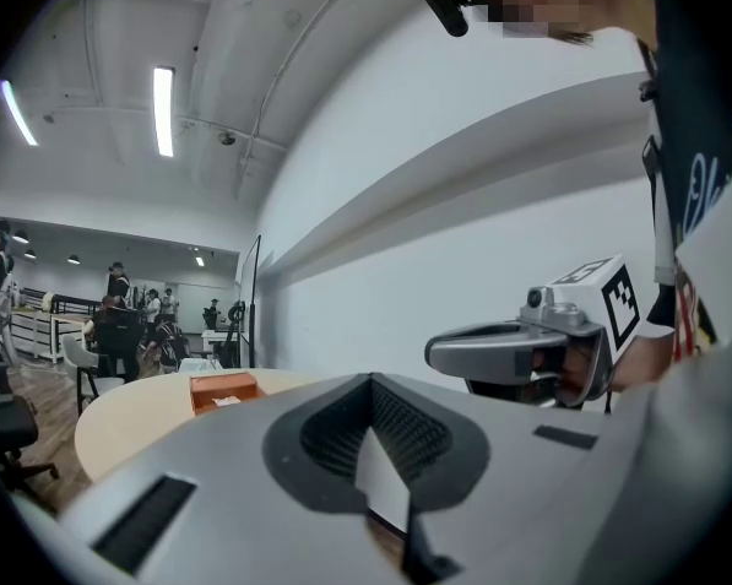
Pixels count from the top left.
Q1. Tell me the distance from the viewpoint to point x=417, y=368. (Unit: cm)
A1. 58

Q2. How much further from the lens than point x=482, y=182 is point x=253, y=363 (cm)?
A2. 81

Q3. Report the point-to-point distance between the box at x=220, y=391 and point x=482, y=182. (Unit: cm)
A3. 110

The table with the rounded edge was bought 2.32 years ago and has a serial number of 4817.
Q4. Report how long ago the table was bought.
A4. 2.32 years ago

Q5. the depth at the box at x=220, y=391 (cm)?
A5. 51

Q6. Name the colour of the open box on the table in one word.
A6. Orange

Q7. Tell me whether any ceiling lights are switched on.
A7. Yes, there are ceiling lights switched on.

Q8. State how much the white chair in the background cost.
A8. I can't tell the chair's price from the photo.

